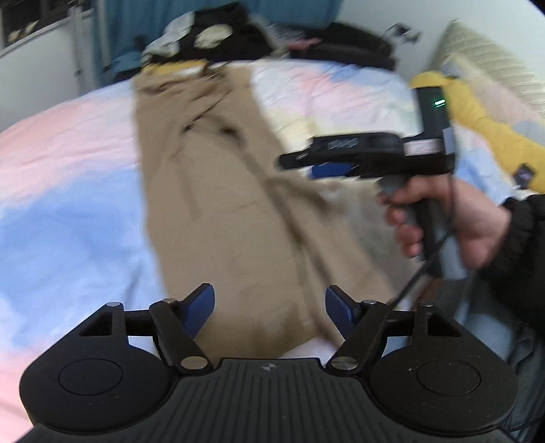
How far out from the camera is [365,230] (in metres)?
0.307

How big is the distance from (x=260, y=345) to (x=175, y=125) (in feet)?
1.056

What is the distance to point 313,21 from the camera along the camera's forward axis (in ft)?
4.734

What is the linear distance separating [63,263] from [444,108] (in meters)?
0.402

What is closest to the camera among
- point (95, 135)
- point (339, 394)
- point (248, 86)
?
point (339, 394)

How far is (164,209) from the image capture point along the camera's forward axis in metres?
0.266

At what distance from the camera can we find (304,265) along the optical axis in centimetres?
25.3

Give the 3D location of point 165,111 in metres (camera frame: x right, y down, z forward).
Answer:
(-0.171, -0.193, 0.366)

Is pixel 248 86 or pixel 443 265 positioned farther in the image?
pixel 248 86

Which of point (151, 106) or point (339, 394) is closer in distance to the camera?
point (339, 394)

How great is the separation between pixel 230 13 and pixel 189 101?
103.9cm

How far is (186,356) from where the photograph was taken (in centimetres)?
6.3

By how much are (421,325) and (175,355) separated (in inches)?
3.07

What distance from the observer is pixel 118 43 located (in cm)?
95.8

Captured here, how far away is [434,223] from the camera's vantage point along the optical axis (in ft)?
0.623

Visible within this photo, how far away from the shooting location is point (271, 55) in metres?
1.107

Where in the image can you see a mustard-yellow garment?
(477, 112)

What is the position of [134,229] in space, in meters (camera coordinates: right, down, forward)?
(-0.147, 0.001, 0.252)
